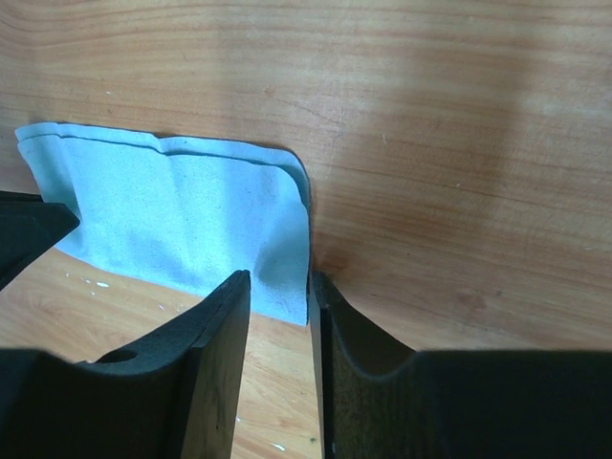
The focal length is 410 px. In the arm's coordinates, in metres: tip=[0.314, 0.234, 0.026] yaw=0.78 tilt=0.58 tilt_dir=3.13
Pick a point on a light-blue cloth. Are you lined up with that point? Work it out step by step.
Light-blue cloth: pixel (190, 205)
Spot straight below the gripper: (285, 273)
Offset right in the image ≈ -0.040 m
Offset up in the image ≈ 0.021 m
Image right, in the arm's axes = (cos(yaw), sin(yaw)) = (cos(0.78), sin(0.78)) = (0.711, 0.703)
Image up, in the arm's axes = (-sin(yaw), cos(yaw)) = (-0.703, 0.711)
Move = offset right * image right + offset up * image up = -0.040 * (0.711, 0.703) + 0.021 * (-0.703, 0.711) = (-0.043, -0.013) m
New position = tip + move = (0.314, 0.234) + (-0.043, -0.013) = (0.271, 0.221) m
Distance to move = sqrt((-0.043)^2 + (-0.013)^2) = 0.045 m
Lined up (within 0.02 m)? 0.045 >= 0.02, so no
